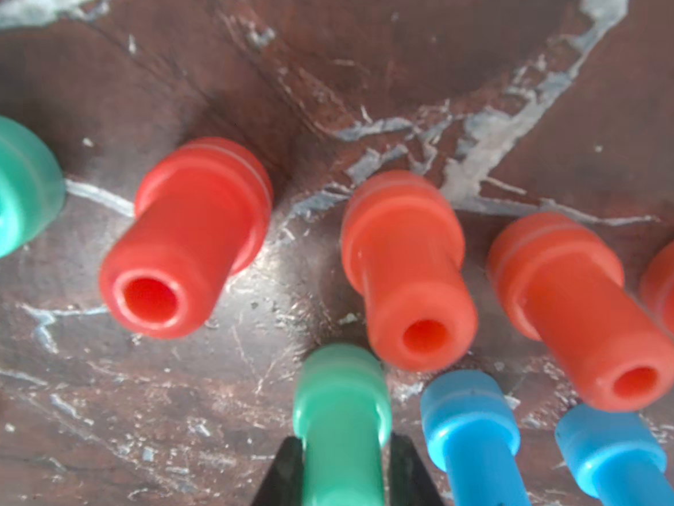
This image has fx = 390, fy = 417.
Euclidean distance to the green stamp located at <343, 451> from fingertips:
1.0 centimetres
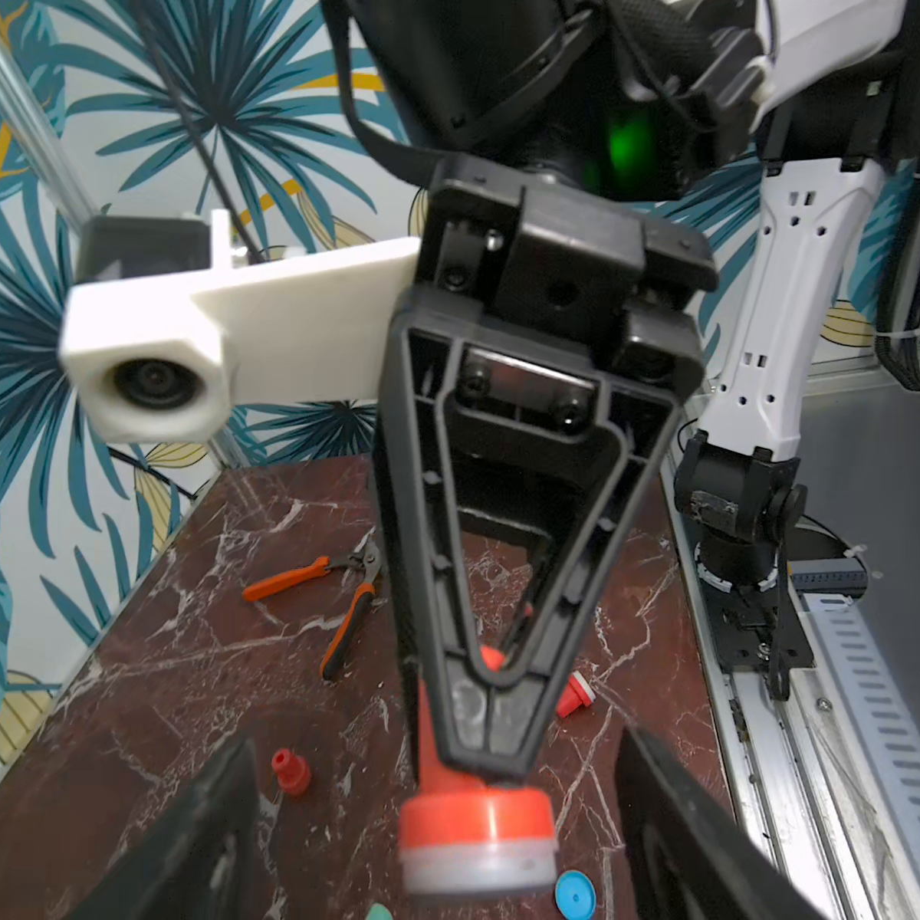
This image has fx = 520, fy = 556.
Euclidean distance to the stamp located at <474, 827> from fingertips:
1.9 centimetres
